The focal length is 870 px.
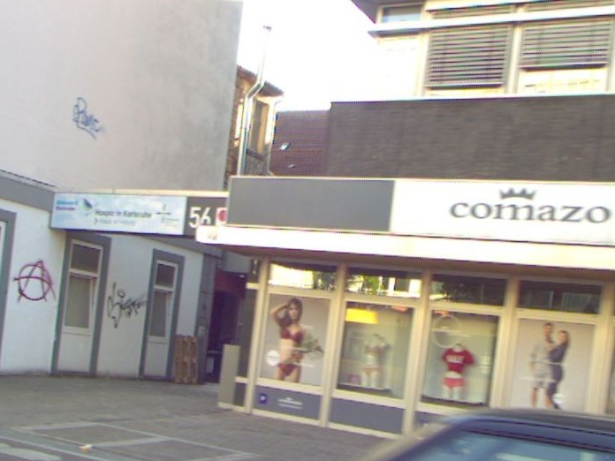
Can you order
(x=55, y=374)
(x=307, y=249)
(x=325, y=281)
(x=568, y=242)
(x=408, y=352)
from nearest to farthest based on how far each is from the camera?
(x=568, y=242) < (x=307, y=249) < (x=408, y=352) < (x=325, y=281) < (x=55, y=374)

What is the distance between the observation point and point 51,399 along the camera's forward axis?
570 inches

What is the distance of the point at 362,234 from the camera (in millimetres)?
13449

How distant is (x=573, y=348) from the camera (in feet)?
42.4

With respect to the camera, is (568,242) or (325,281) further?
(325,281)

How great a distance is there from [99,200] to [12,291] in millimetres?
2501

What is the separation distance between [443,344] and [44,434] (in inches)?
263

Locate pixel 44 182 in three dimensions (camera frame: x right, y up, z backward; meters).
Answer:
(-5.45, 0.93, -18.30)

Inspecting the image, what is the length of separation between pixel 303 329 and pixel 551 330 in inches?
168

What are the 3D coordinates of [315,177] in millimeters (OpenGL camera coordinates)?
(125, 749, -13846)

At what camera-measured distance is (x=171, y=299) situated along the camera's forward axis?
72.5 feet

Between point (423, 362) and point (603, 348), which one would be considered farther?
point (423, 362)

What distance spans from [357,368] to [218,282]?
9.61m

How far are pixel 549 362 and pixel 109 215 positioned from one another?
29.8ft

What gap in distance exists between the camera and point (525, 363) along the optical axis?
13227mm

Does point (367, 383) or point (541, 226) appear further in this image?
point (367, 383)

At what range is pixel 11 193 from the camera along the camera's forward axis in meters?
17.4

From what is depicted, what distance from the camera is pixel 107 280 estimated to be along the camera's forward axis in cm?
1989

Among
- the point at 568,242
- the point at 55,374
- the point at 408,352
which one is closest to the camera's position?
the point at 568,242

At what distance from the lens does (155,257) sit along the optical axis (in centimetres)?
2136

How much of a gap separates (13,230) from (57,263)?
1399mm

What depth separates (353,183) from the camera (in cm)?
1357

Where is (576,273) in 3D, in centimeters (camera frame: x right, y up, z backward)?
(378, -60, -1238)
